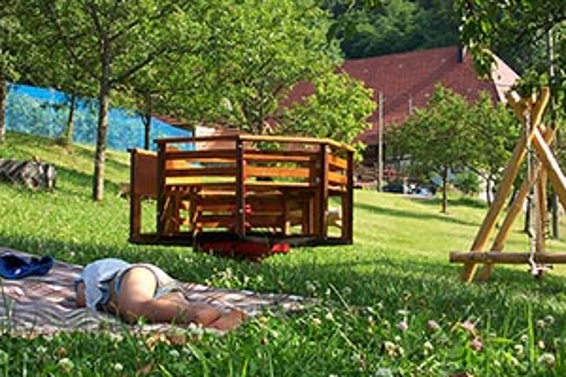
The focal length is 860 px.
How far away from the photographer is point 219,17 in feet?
63.1

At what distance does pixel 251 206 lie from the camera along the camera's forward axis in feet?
28.5

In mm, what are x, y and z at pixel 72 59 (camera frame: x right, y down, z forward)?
(-5111, -3139, 20420)

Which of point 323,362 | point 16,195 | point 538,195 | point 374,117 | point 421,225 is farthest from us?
point 374,117

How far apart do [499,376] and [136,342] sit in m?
1.44

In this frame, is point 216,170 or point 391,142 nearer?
point 216,170

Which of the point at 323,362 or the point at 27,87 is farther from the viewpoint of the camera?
the point at 27,87

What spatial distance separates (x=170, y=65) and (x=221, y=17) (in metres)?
2.00

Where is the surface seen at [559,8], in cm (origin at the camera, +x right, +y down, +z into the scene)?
(263, -173, 846)

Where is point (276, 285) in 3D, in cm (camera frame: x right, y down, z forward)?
(-5, 69, 618)

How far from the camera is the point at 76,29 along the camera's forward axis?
62.4 feet

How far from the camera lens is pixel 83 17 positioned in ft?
61.7

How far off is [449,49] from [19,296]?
6591 centimetres

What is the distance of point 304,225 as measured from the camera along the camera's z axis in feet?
28.1

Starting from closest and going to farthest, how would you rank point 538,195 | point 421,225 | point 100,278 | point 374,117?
point 100,278 → point 538,195 → point 421,225 → point 374,117

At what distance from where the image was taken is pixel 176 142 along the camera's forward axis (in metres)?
8.01

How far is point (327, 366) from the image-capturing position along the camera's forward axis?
3.31 m

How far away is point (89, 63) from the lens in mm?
20801

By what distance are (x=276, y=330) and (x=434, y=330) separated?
745mm

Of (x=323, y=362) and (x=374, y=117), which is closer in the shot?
(x=323, y=362)

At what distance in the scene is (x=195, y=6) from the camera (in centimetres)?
1907

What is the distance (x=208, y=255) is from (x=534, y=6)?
3.69m

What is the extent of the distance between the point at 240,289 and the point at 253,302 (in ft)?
2.55
